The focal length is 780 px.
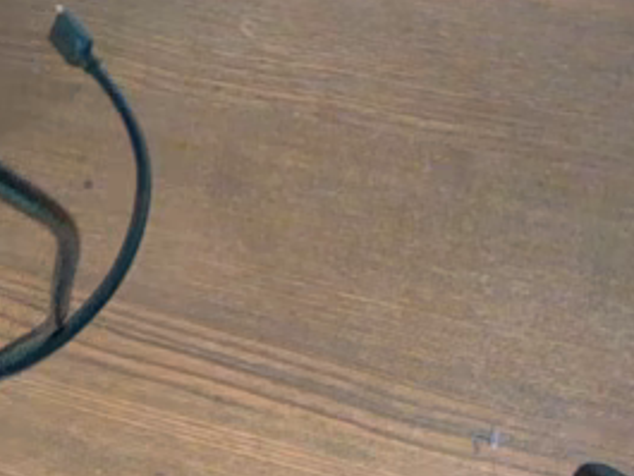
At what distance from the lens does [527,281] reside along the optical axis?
44.2 centimetres

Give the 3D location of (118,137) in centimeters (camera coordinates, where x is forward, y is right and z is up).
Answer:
(45.3, -11.9, 6.0)

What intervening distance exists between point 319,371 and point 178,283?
0.298 ft

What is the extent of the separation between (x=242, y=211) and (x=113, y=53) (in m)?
0.132

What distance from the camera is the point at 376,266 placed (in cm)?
43.9

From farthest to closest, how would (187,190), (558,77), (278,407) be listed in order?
(558,77) > (187,190) > (278,407)

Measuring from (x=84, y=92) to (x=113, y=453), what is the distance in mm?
216

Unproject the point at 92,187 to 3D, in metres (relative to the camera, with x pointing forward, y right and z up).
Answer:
(0.443, -0.133, 0.030)

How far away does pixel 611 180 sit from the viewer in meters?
0.462

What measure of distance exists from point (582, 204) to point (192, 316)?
0.729ft

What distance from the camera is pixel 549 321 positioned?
0.436m

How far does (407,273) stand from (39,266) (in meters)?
0.206

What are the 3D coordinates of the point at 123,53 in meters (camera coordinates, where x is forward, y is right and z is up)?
(0.470, -0.121, 0.115)

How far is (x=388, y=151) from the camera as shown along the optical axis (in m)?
0.460

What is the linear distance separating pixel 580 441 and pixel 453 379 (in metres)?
0.067

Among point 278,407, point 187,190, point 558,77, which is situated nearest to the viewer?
point 278,407

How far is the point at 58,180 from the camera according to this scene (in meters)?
0.443

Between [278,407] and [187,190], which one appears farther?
[187,190]

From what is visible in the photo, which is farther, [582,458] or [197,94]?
[197,94]

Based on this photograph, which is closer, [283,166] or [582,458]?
[582,458]

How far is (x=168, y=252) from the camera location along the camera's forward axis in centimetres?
43.5

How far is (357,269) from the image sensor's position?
0.438 meters

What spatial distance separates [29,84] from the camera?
460mm
